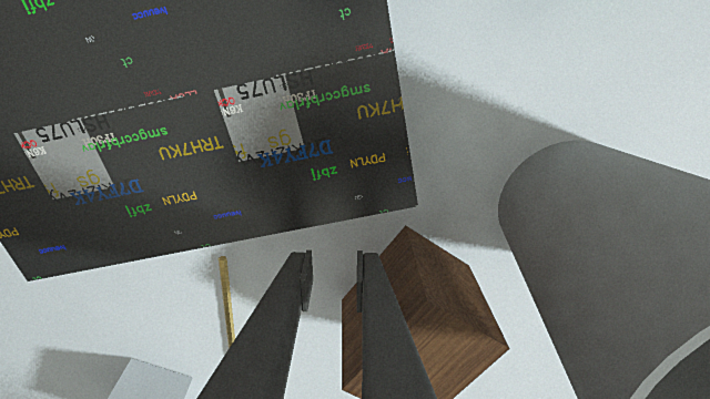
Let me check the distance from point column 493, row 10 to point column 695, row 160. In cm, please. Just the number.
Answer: 11.1
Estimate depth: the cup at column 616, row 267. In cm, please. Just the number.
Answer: 9.8
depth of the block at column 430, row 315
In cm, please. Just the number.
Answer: 13.8
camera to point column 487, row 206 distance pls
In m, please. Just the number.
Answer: 0.179
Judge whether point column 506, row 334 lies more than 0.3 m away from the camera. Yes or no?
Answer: no
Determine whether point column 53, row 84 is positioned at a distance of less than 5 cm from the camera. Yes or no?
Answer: no
